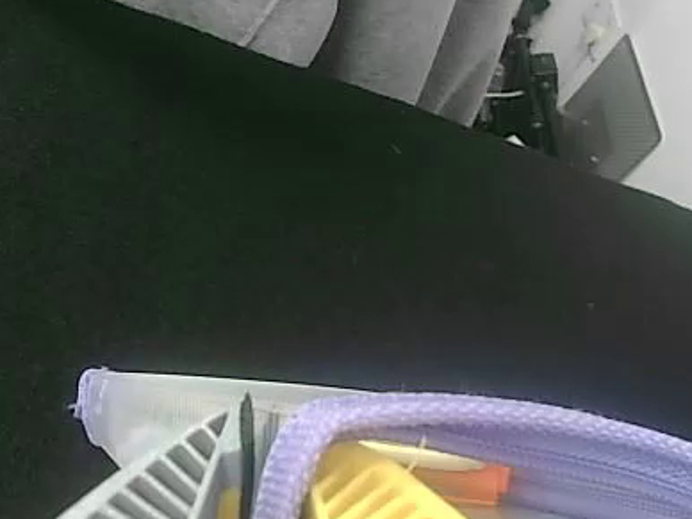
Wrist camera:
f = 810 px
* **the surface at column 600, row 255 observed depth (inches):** 17.8
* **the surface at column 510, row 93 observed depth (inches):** 67.2
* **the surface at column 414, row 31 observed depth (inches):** 25.0
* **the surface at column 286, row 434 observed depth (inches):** 4.8
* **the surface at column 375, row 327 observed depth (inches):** 14.5
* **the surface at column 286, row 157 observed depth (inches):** 16.1
